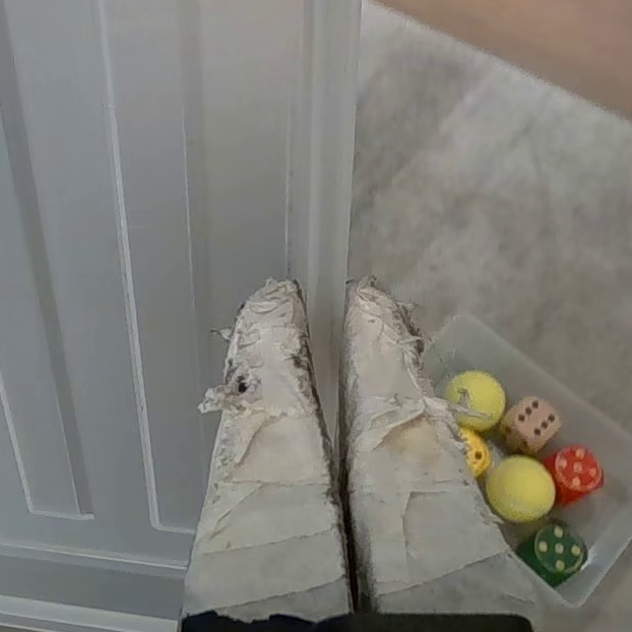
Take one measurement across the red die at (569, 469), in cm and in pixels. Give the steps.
Real size ≈ 4.6 cm
Edges: (560, 451), (583, 495)
Apparent size = √((583 − 560)² + (495 − 451)²) = 50 px
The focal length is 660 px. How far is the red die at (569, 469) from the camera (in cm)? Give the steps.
Depth = focal length × real size / apparent size = 660 × 4.6 / 50 = 60.7 cm
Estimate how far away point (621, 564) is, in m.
0.649
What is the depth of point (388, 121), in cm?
91.6
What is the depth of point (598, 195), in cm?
84.2
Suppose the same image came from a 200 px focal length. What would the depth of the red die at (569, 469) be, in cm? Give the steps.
Depth = focal length × real size / apparent size = 200 × 4.6 / 50 = 18.4 cm
